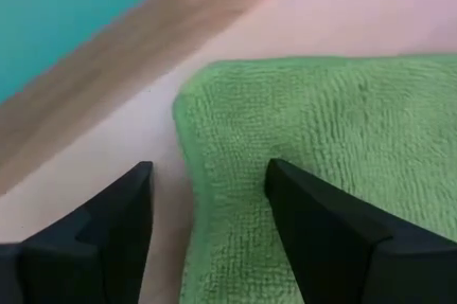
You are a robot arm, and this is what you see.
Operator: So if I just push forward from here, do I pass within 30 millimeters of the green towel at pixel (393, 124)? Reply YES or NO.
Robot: NO
